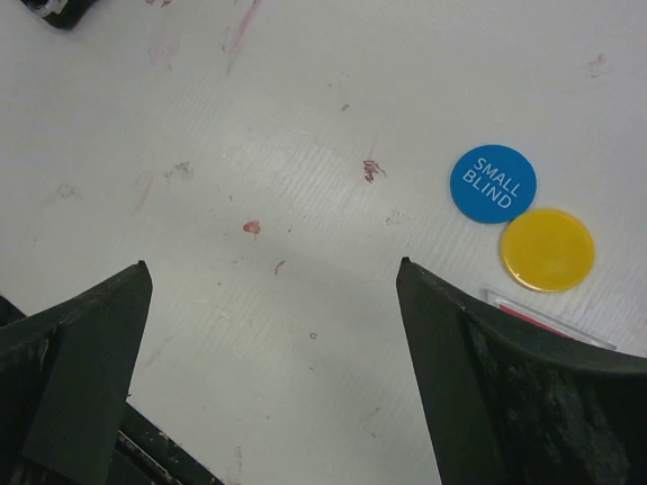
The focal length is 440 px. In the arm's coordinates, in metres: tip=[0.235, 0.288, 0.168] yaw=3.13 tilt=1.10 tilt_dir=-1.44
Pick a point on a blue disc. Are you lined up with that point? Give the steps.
Blue disc: pixel (492, 178)
Going straight down, the gripper lands at: (345, 292)
Offset right in the picture: about 0.096 m
Offset up in the picture: about 0.067 m
Picture right, in the arm's axes = (cos(yaw), sin(yaw)) = (cos(3.13), sin(3.13)) = (-1.000, 0.012)
Picture up, in the arm's axes = (-sin(yaw), cos(yaw)) = (-0.012, -1.000)
Move = offset right * picture right + offset up * picture up = 0.096 * (-1.000, 0.012) + 0.067 * (-0.012, -1.000) = (-0.097, -0.066) m
Target = tip + move = (0.235, 0.288) + (-0.097, -0.066) = (0.138, 0.222) m
Length of the move = sqrt((-0.097)^2 + (-0.066)^2) = 0.117 m
Lined up (within 0.02 m)? 0.117 >= 0.02, so no
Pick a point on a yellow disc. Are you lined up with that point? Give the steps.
Yellow disc: pixel (547, 245)
Going straight down, the gripper lands at: (345, 292)
Offset right in the picture: about 0.123 m
Offset up in the picture: about 0.024 m
Picture right, in the arm's axes = (cos(yaw), sin(yaw)) = (cos(3.13), sin(3.13)) = (-1.000, 0.012)
Picture up, in the arm's axes = (-sin(yaw), cos(yaw)) = (-0.012, -1.000)
Move = offset right * picture right + offset up * picture up = 0.123 * (-1.000, 0.012) + 0.024 * (-0.012, -1.000) = (-0.123, -0.023) m
Target = tip + move = (0.235, 0.288) + (-0.123, -0.023) = (0.112, 0.265) m
Length of the move = sqrt((-0.123)^2 + (-0.023)^2) = 0.125 m
Lined up (within 0.02 m)? 0.125 >= 0.02, so no
